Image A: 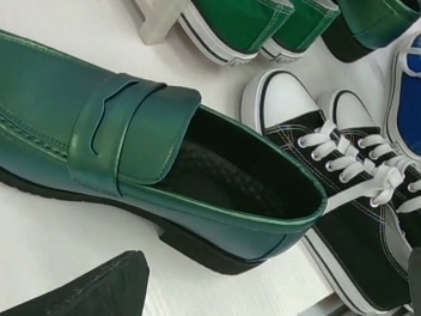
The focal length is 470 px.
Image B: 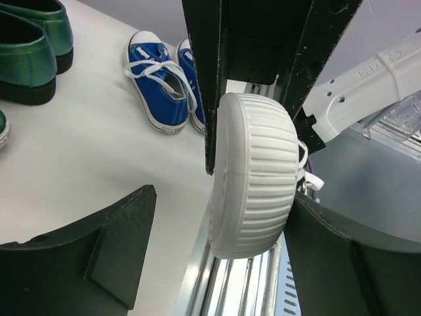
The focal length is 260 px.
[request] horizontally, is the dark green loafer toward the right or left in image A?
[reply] Left.
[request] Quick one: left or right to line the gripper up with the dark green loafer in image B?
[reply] Left.
